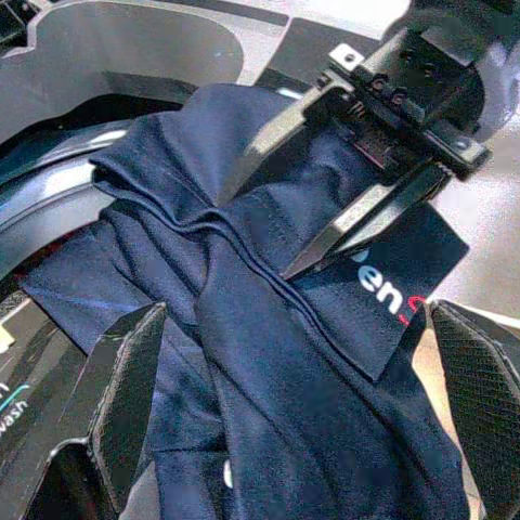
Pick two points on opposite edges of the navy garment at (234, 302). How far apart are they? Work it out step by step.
True size ≈ 15.3 cm
Edge pixels: (40, 303), (418, 302)
Apparent size = √((418 - 40)² + (303 - 302)²) = 378 px
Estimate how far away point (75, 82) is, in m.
0.436
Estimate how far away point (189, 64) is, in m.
0.381
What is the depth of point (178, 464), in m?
0.143
